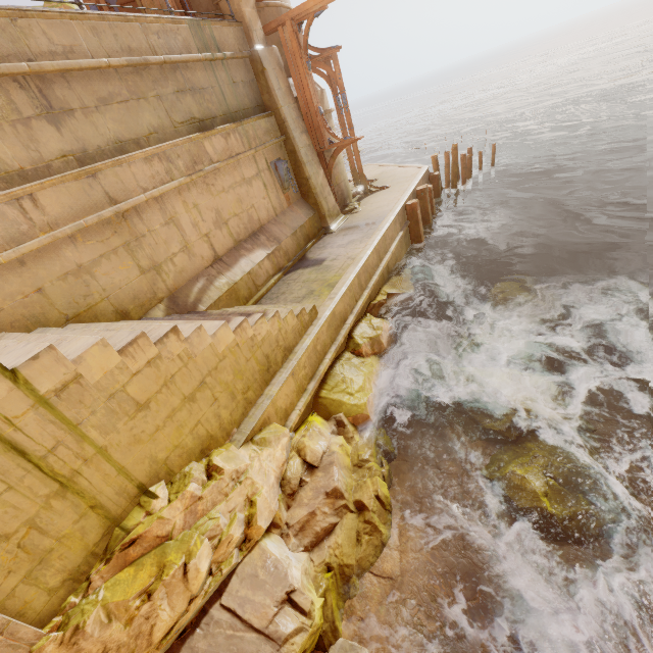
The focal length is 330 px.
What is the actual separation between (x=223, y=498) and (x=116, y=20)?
8384 millimetres

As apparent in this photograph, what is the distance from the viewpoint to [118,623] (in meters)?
3.00

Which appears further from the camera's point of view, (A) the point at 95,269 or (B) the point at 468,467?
(A) the point at 95,269

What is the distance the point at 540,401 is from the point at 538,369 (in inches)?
38.6

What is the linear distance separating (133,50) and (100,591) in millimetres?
8573

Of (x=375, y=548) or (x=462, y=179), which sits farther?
(x=462, y=179)

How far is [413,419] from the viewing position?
6.59 m

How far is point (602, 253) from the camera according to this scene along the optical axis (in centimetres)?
969

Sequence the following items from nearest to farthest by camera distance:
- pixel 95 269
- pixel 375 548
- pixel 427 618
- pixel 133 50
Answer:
1. pixel 427 618
2. pixel 375 548
3. pixel 95 269
4. pixel 133 50

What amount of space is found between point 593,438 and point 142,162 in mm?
9168

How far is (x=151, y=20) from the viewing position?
6.56m

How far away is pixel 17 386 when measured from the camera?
268 cm

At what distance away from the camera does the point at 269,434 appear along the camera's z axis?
5000mm

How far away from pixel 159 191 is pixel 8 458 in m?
5.34

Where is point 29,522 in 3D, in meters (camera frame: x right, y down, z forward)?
(-2.51, 1.66, 2.75)

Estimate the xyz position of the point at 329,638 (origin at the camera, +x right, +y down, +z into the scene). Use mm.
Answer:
(29, 3535, 3703)

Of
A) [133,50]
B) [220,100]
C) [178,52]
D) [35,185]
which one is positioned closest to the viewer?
[35,185]

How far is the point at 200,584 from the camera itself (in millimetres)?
3402

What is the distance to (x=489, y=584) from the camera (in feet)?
12.9

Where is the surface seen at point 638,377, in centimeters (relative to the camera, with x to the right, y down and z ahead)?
(563, 91, 590)

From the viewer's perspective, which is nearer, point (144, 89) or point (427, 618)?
point (427, 618)

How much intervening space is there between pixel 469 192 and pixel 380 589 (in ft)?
56.0

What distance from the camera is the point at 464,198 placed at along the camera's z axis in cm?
1600
